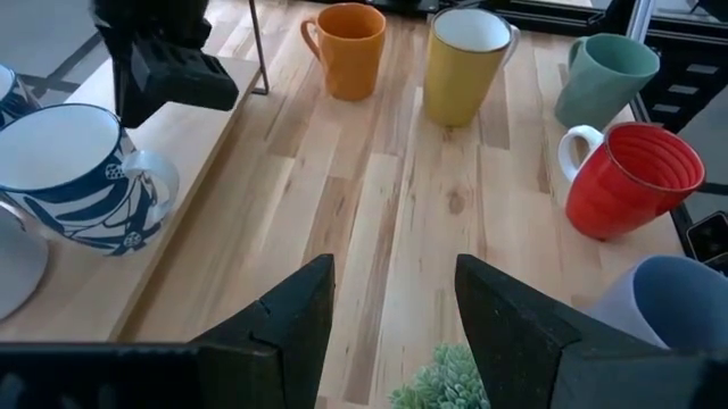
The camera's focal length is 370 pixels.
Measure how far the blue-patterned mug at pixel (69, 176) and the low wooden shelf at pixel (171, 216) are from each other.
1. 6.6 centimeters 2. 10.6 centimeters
2
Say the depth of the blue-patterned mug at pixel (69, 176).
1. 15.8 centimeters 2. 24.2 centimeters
2
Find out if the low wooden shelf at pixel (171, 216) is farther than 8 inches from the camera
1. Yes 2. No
1
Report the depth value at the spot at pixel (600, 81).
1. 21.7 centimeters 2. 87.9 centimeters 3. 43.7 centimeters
3
